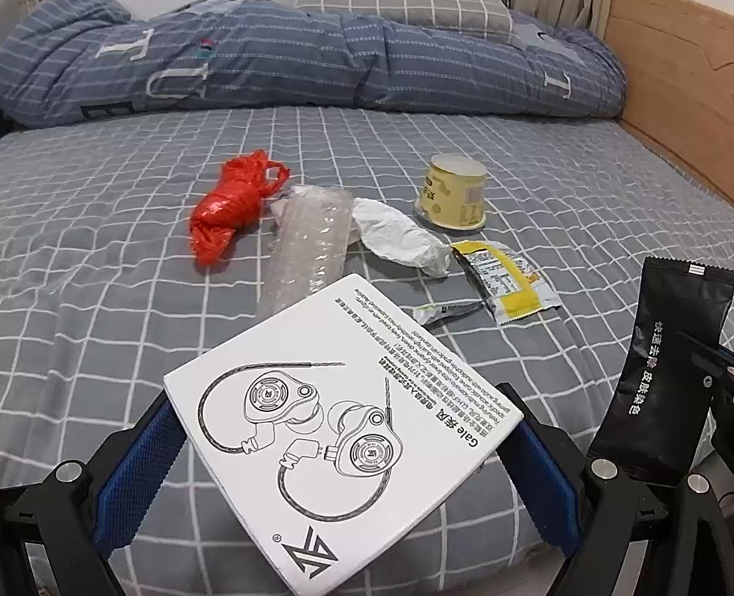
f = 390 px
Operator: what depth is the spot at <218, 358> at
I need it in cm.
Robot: Roughly 10 cm from the viewpoint.
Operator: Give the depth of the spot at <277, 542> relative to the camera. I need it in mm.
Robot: 68 mm.
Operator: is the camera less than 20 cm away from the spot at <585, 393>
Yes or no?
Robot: No
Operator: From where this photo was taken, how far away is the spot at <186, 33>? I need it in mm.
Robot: The spot at <186, 33> sits about 634 mm away.
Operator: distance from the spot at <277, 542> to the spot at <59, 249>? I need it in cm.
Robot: Roughly 43 cm.
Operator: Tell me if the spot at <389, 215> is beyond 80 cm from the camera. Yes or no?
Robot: No
